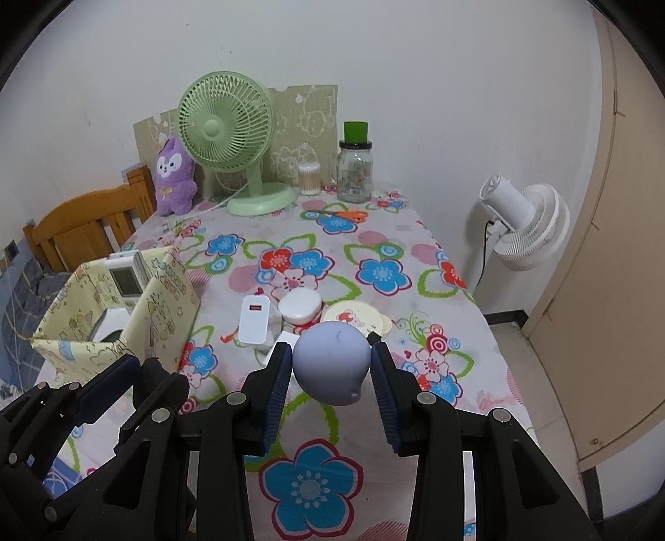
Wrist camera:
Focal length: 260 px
<question>I need to know which of the point at (432, 383) and the point at (336, 66) is farther from the camera.
a) the point at (336, 66)
b) the point at (432, 383)</question>
<answer>a</answer>
<question>How much distance separates the camera from the point at (144, 325)?
a) 19.0 cm
b) 39.4 cm</question>
<answer>a</answer>
<question>Camera-to-point at (382, 70) range?
a) 75.6 cm
b) 46.6 cm</question>
<answer>b</answer>
